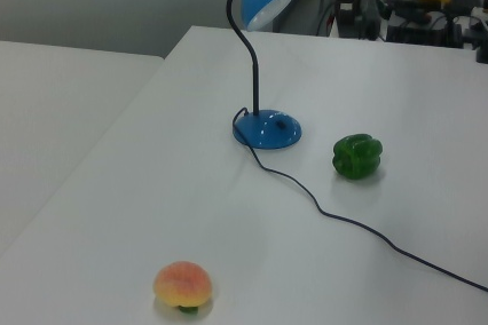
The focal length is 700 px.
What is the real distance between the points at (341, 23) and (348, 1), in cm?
4.1
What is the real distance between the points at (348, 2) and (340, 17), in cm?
3.0
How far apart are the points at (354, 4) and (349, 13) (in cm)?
1.4
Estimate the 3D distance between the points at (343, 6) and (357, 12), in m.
0.06
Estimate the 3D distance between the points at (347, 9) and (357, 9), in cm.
5.5
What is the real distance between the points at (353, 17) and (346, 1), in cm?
3.1
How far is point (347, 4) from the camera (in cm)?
101.2
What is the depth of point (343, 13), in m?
1.02
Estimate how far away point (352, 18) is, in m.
1.03
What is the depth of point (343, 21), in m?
1.03
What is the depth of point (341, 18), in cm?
102.9
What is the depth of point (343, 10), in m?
1.02
